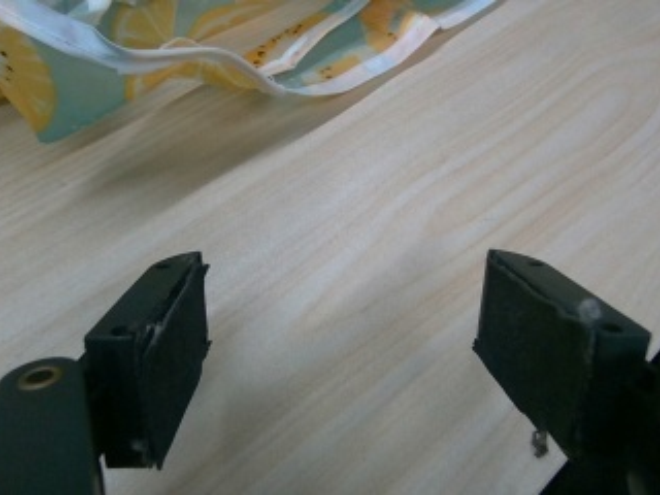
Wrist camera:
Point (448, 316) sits 0.124 m from the camera.
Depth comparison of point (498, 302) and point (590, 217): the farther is point (590, 217).
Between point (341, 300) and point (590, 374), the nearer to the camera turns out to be point (590, 374).
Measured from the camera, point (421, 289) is 0.127 m away.
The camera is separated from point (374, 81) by 0.157 m.
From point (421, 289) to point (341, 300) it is 0.023 m.
